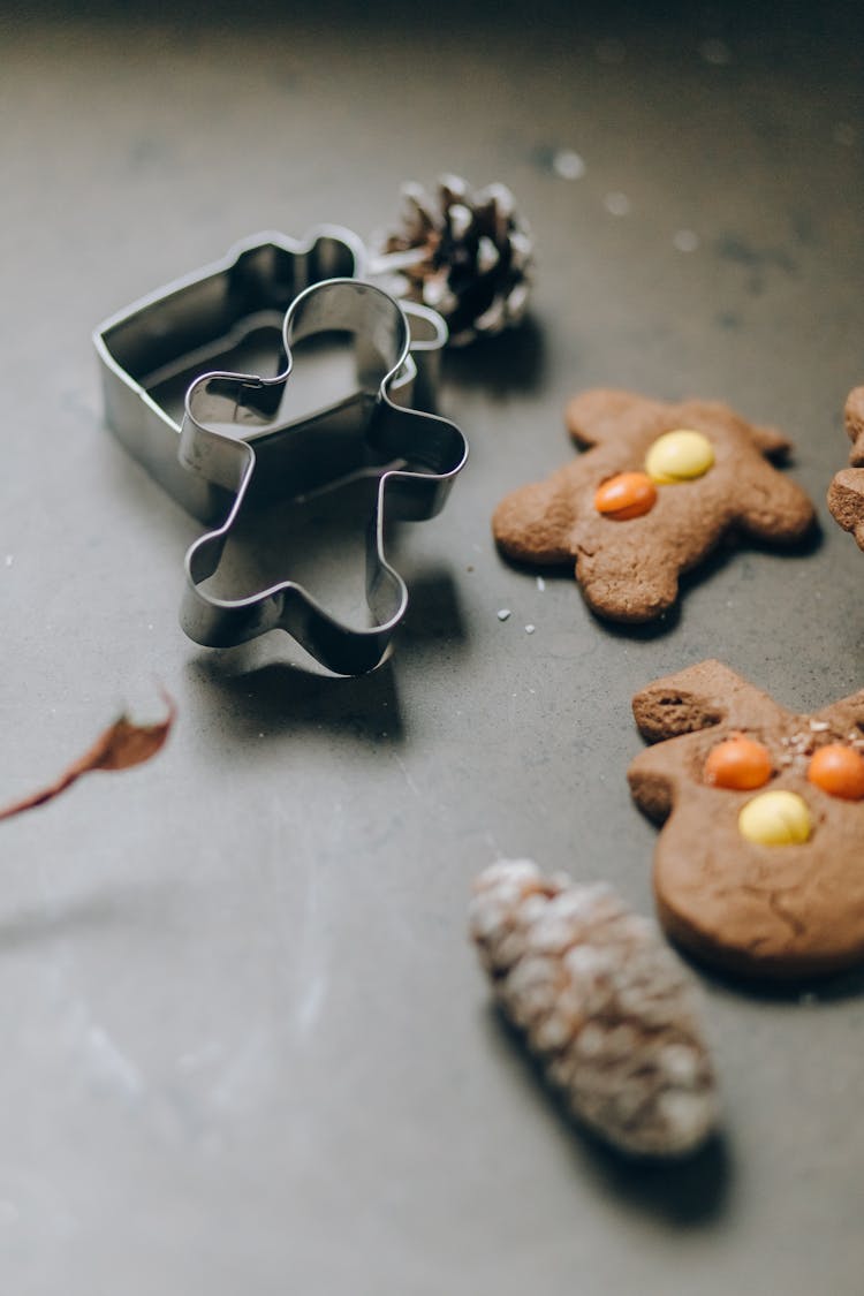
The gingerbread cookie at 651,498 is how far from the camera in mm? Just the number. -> 385
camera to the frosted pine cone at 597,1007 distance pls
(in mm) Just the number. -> 314
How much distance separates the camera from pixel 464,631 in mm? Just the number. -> 381
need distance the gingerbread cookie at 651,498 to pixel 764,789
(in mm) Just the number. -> 64
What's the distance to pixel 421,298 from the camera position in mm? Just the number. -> 410
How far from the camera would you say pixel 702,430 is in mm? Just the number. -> 395
